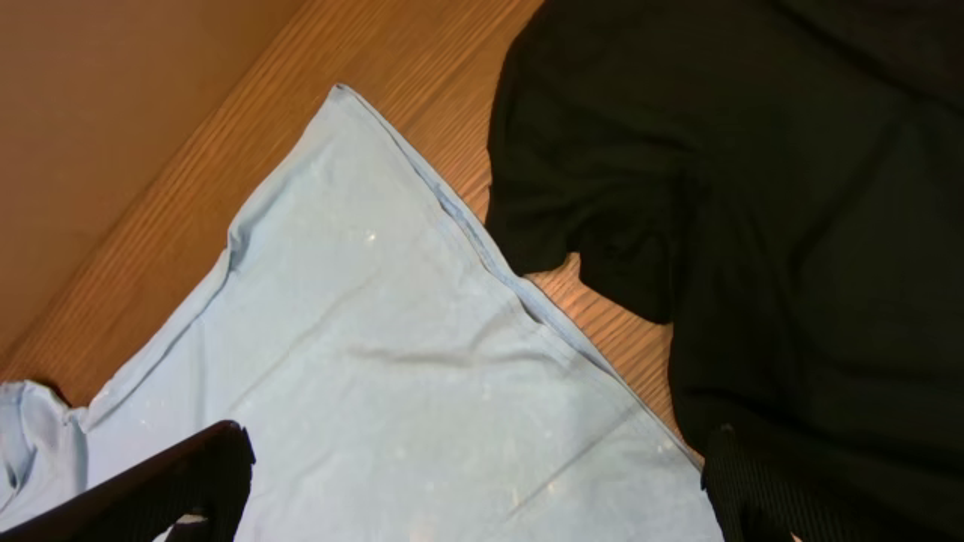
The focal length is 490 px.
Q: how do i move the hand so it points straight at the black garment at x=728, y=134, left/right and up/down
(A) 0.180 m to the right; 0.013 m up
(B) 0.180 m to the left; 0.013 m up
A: (A) 0.180 m to the right; 0.013 m up
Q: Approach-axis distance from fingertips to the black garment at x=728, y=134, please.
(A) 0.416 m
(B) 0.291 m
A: (B) 0.291 m
